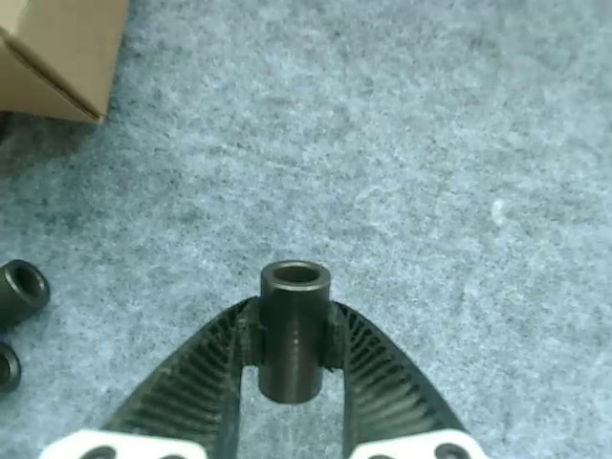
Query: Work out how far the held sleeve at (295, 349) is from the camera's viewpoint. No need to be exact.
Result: approximately 0.11 metres
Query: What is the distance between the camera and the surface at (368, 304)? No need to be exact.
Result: approximately 0.15 metres
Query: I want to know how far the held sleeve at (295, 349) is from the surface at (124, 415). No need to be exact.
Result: approximately 0.04 metres
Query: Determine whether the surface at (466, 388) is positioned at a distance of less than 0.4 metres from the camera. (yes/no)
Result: yes
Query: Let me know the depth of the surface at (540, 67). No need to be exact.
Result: approximately 0.16 metres
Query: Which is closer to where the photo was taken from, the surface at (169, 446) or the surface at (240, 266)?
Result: the surface at (169, 446)
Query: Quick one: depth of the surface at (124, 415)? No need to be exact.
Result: approximately 0.08 metres
